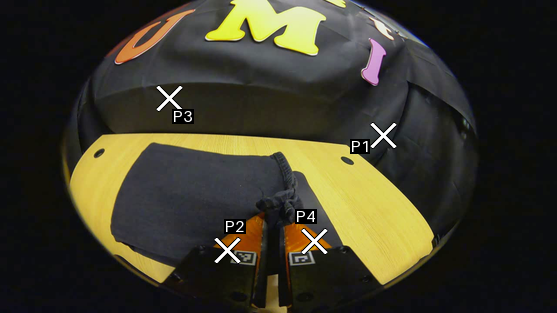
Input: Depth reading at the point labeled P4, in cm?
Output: 8.9
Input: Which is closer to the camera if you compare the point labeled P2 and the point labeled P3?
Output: point labeled P2
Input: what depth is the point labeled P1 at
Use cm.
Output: 65.0
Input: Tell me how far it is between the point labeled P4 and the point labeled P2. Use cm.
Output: 6.6
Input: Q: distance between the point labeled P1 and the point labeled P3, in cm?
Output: 101.2
